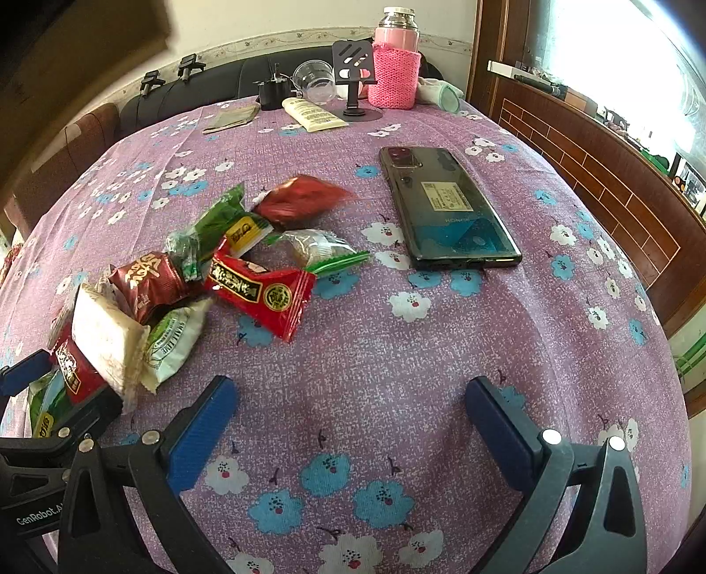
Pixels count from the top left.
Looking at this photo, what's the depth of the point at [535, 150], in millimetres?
about 721 millimetres

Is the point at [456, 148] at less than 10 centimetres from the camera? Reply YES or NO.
NO

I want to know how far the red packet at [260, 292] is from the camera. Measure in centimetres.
about 12.1 centimetres

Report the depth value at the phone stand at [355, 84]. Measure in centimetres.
about 29.8 centimetres

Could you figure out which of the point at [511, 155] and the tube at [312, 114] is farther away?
the tube at [312, 114]

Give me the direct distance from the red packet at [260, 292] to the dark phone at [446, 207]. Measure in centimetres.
about 13.3 centimetres

